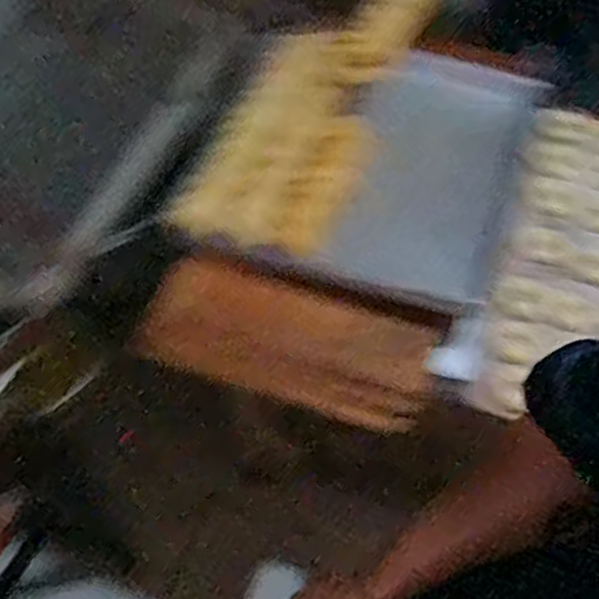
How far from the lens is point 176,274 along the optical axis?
106.5cm

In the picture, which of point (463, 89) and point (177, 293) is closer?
point (177, 293)

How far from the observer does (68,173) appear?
1.109 m

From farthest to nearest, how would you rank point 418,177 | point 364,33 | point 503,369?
point 364,33, point 418,177, point 503,369

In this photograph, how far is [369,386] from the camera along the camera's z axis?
102.5 centimetres

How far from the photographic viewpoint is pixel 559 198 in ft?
3.971

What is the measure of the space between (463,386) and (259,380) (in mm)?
292

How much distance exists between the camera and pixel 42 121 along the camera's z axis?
42.84 inches

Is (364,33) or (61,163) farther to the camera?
(364,33)

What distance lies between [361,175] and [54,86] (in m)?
0.505

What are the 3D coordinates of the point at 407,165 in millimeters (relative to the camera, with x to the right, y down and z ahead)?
(183, -228, 1221)

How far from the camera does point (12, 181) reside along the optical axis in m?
1.089

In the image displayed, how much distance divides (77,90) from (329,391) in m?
0.596

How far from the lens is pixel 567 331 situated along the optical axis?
1053 mm

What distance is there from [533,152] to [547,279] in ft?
0.840

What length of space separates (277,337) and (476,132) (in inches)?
20.40

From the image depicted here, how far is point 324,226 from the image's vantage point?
1.205 metres

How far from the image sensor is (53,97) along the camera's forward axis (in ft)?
3.554

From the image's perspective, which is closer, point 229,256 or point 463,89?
point 229,256

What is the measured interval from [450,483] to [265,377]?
0.296 metres

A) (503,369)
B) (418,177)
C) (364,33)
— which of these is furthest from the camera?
(364,33)

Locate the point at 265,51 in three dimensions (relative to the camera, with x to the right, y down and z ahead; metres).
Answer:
(-0.056, -0.410, 1.186)

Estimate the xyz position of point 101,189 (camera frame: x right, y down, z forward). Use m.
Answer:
(-0.312, -0.173, 1.133)
